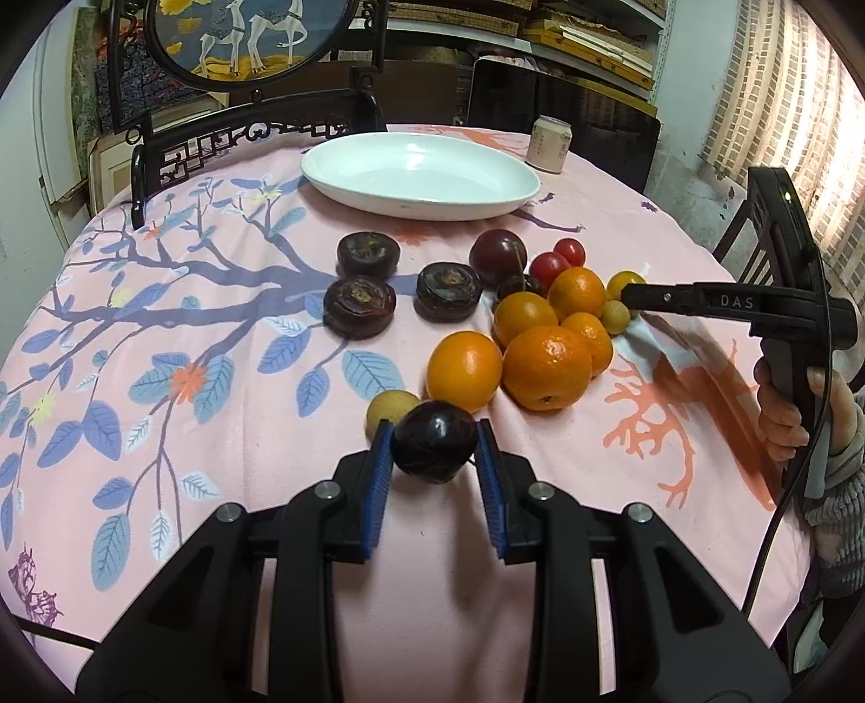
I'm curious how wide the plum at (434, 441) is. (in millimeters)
About 28 millimeters.
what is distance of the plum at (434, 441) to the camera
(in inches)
About 4.1 inches.
